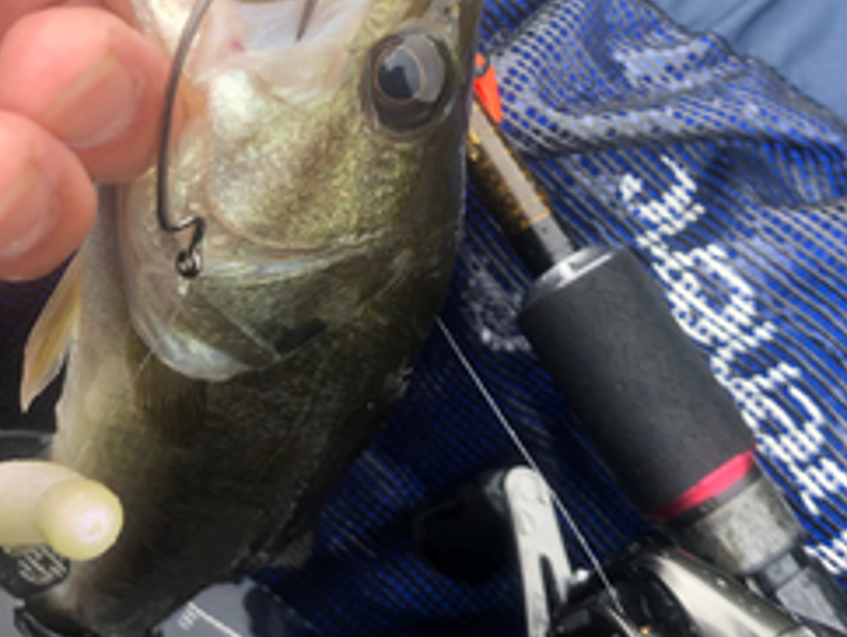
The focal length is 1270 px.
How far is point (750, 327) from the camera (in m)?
0.267
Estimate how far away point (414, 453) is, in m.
0.293
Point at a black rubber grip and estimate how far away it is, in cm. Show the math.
Location: (635, 376)
Endpoints: (561, 264), (701, 484)
Apparent size = √((701 - 561)² + (484 - 264)²) = 261 px
Real size ≈ 4.7 cm
Distance = focal length × real size / apparent size = 1270 × 4.7 / 261 = 22.9 cm
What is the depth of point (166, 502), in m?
0.249
